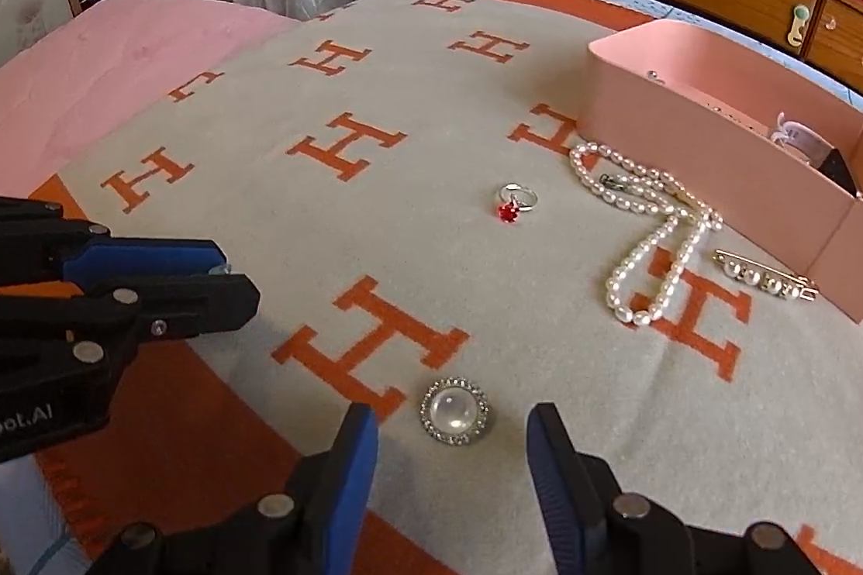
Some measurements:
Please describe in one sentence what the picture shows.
The picture shows black and blue robotic grippers over a light grey and orange blanket patterned with the letter H, on which several pieces of jewellery lie beside an open pink container.
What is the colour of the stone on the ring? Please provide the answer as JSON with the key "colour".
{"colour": "red"}
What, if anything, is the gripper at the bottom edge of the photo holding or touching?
The gripper is not holding anything.
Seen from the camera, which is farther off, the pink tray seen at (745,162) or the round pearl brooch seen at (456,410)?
pink tray
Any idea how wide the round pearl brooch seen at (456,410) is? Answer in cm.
2.1
